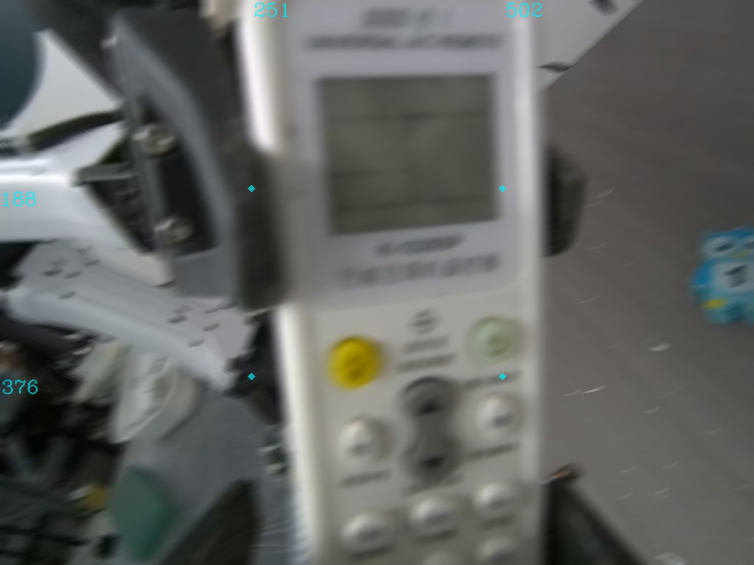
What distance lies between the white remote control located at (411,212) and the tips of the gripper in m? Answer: about 0.064 meters
